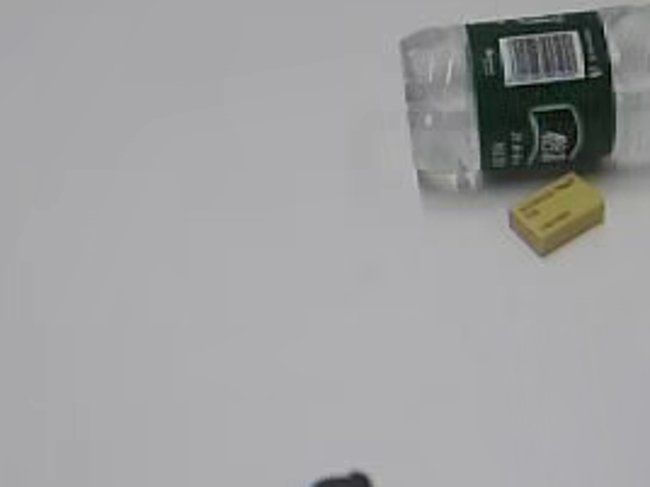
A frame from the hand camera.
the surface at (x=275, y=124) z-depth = 20.6 inches
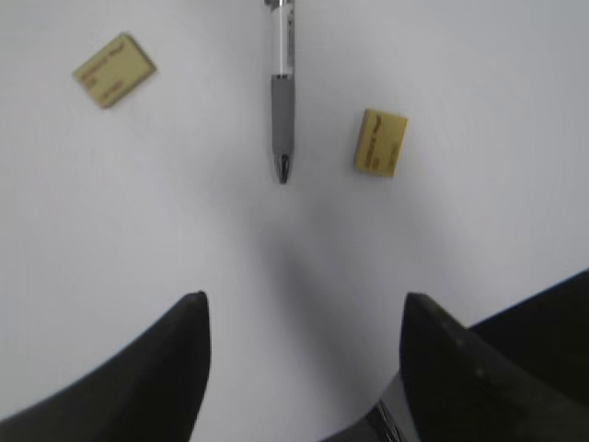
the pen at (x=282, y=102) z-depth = 9.2 inches
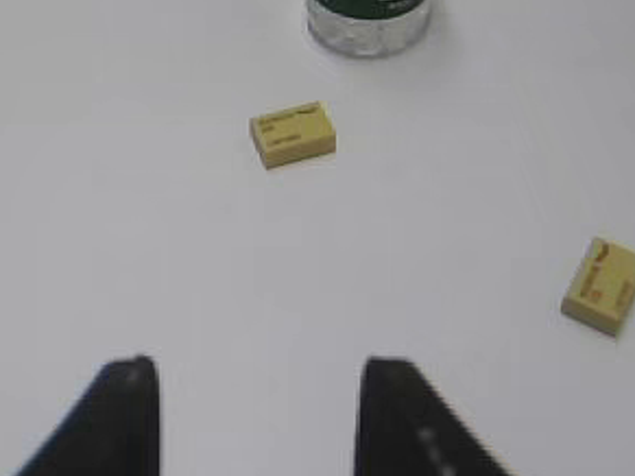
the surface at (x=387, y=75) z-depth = 19.5 inches
